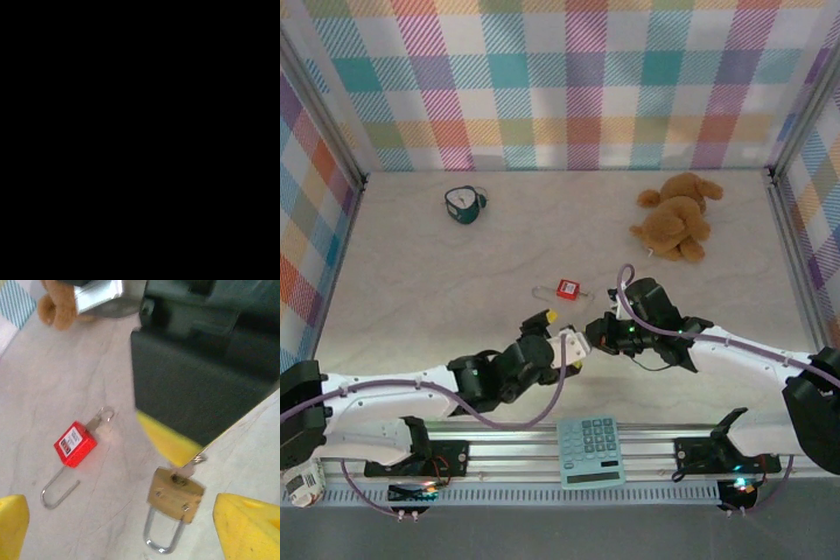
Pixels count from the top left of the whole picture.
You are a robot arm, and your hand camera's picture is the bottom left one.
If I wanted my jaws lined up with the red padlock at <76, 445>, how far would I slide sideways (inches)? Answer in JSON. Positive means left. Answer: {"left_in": 2.0}
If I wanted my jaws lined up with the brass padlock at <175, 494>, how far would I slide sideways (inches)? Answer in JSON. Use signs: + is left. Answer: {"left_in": -1.2}
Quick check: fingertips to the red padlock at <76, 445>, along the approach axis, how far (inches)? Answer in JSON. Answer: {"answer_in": 6.6}
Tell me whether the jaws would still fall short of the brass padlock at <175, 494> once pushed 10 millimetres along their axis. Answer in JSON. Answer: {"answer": true}
